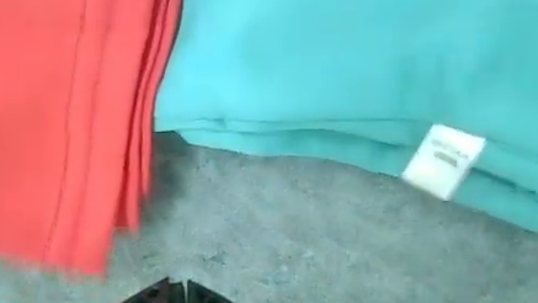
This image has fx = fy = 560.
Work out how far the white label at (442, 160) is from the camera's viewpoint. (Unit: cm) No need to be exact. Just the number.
15
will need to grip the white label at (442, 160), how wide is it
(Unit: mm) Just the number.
15
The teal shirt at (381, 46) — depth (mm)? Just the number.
136
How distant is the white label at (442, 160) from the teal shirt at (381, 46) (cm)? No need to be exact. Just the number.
4
